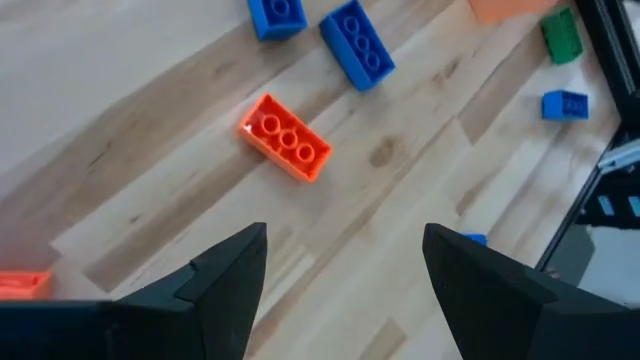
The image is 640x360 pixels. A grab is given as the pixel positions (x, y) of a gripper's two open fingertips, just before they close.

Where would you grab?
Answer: [[260, 171], [300, 114]]

